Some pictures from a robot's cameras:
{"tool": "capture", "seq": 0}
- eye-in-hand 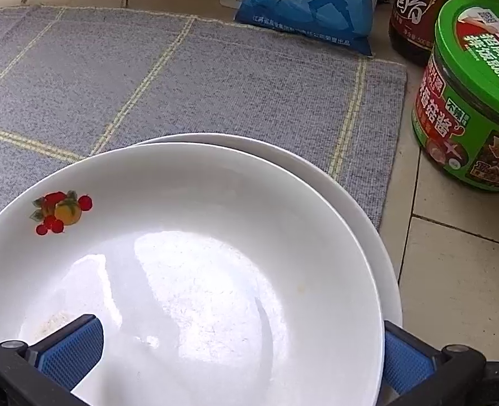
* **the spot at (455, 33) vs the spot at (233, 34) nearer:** the spot at (455, 33)
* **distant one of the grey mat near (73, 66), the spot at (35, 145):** the grey mat near (73, 66)
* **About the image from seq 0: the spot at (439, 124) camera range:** 0.221 m
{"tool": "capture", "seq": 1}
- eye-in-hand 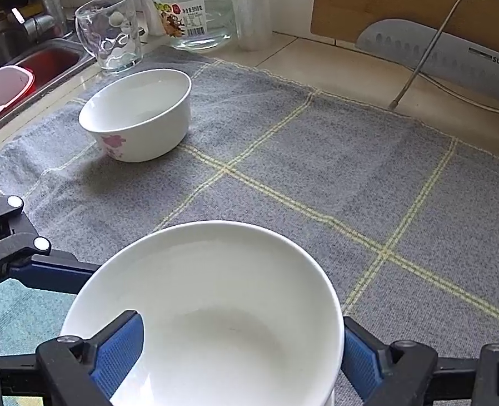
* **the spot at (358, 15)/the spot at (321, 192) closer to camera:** the spot at (321, 192)
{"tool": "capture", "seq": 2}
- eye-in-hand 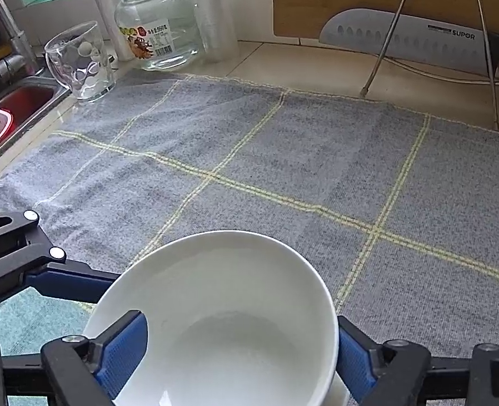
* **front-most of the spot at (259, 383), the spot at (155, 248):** the spot at (259, 383)
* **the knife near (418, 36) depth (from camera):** 0.357 m
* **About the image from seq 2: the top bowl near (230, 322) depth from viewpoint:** 0.169 m
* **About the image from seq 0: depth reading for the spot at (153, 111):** 0.272 m
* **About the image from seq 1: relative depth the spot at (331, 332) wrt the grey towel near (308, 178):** -0.219 m
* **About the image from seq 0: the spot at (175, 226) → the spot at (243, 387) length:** 0.071 m
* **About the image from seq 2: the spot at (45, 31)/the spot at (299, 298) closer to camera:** the spot at (299, 298)
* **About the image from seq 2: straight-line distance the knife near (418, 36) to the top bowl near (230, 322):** 0.333 m
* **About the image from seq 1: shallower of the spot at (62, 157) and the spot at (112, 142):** the spot at (112, 142)
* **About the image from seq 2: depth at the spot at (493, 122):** 0.355 m
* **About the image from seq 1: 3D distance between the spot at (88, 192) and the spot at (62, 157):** 0.083 m
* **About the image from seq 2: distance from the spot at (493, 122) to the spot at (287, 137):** 0.210 m
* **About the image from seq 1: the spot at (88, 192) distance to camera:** 0.359 m
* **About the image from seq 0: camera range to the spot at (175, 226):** 0.173 m
